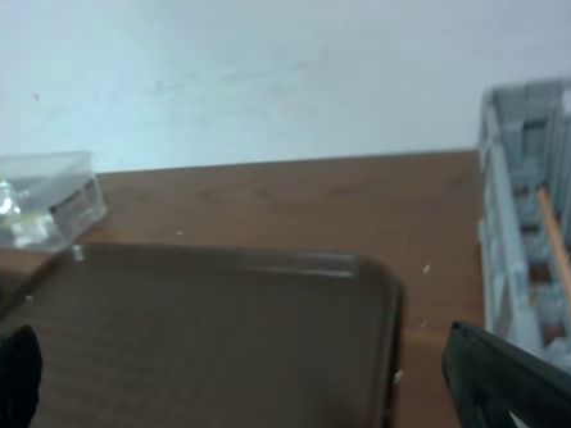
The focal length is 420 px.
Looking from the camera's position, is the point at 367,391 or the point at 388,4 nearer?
the point at 367,391

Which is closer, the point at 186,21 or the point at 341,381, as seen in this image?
the point at 341,381

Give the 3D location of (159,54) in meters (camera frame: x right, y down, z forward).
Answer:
(-0.194, -0.247, 0.619)

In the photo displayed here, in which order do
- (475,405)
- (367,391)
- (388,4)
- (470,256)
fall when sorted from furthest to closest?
(388,4), (470,256), (367,391), (475,405)

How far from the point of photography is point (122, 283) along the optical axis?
1.447 ft

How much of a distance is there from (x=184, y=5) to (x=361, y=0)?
9.62 inches

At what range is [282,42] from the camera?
565 mm

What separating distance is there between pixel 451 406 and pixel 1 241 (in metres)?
0.582

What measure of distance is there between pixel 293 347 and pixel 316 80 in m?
0.383

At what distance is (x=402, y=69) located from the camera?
0.547 meters

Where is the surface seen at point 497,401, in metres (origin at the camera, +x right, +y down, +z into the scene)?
(0.040, 0.036, 0.085)

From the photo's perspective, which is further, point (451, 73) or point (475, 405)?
point (451, 73)

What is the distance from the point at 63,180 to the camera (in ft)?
1.700

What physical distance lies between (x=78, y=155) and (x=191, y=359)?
0.415m

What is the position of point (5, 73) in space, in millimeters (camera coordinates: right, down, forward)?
(-529, -267, 719)

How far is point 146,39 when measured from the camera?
61.1 centimetres

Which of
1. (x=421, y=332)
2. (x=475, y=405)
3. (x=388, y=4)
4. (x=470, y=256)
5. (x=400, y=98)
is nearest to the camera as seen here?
(x=475, y=405)

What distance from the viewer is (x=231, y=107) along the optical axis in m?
0.632

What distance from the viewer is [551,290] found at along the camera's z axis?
321mm

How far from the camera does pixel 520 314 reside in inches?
7.95

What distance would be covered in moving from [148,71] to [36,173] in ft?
0.816

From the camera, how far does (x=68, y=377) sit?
13.18 inches

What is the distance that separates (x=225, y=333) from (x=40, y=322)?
0.684 feet
